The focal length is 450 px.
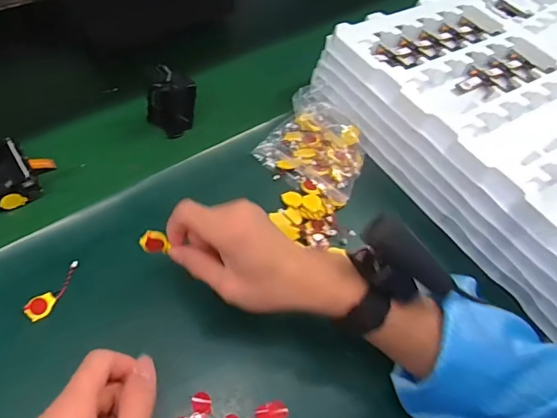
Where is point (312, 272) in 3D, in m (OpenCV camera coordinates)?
(0.023, 0.048, 0.355)

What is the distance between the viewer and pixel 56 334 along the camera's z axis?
362mm

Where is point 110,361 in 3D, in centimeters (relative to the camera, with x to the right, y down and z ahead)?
(-10.8, 9.8, 27.9)

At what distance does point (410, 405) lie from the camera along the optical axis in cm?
38.3

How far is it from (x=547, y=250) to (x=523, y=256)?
0.023 meters

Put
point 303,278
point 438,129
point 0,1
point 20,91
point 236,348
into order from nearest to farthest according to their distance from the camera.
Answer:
point 303,278
point 236,348
point 438,129
point 0,1
point 20,91

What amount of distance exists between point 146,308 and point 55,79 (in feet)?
1.674

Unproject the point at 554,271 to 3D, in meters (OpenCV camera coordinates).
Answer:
(0.234, 0.053, 0.442)

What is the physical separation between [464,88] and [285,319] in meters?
0.335

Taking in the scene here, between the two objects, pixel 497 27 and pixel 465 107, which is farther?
pixel 497 27

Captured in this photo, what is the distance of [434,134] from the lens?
0.485 metres

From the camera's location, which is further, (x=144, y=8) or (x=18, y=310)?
(x=144, y=8)

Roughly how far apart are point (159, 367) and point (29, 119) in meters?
0.551

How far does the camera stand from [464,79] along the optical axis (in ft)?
1.816

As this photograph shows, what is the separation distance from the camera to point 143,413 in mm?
263

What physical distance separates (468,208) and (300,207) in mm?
162

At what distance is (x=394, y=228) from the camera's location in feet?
1.157

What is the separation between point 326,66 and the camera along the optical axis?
0.564 metres

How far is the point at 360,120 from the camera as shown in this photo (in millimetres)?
552

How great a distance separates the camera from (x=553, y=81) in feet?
1.849

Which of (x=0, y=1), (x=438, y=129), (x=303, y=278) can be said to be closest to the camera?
(x=303, y=278)

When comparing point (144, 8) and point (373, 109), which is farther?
point (144, 8)

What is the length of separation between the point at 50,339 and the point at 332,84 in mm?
417
